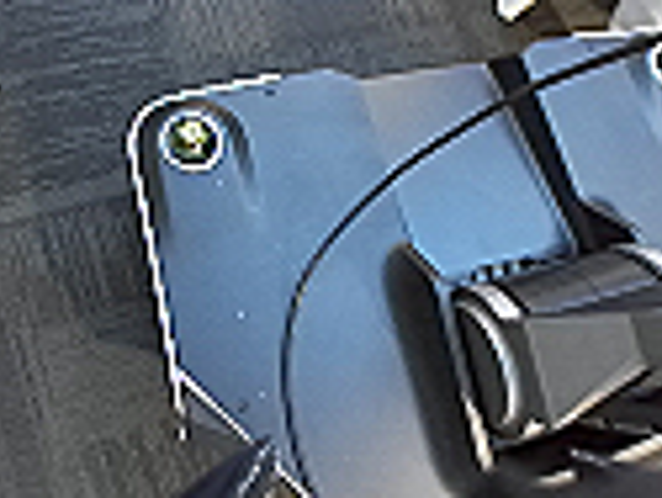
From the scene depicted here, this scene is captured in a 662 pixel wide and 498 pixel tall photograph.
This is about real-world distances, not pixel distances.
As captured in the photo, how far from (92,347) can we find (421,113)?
1.676ft

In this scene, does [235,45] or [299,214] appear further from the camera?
[235,45]

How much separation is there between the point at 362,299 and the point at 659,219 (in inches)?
13.15

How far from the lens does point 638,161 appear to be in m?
0.506

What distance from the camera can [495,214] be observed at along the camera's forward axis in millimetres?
495

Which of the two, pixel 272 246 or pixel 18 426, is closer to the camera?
pixel 272 246

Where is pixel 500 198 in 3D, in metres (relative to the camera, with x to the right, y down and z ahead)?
(0.178, -0.053, 0.500)

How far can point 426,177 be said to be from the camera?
489 mm

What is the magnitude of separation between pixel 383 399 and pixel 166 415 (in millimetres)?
352

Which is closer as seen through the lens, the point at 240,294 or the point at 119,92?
the point at 240,294

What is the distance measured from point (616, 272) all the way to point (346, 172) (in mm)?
253

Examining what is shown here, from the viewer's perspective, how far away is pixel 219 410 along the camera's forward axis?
401 millimetres

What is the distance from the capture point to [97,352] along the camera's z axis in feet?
2.066

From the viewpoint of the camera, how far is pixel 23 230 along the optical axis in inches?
25.28

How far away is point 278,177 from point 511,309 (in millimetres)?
240

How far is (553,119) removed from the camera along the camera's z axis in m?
0.511

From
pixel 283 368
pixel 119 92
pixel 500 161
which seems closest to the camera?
pixel 283 368

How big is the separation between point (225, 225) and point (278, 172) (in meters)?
0.071

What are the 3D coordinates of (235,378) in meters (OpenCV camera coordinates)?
(-0.083, 0.113, 0.409)

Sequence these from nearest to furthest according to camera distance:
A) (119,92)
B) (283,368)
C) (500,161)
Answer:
(283,368) → (500,161) → (119,92)

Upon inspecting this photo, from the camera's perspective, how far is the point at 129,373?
2.074 feet

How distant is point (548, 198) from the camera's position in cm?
50.9

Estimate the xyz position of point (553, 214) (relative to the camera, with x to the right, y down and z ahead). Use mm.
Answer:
(238, -37, 507)
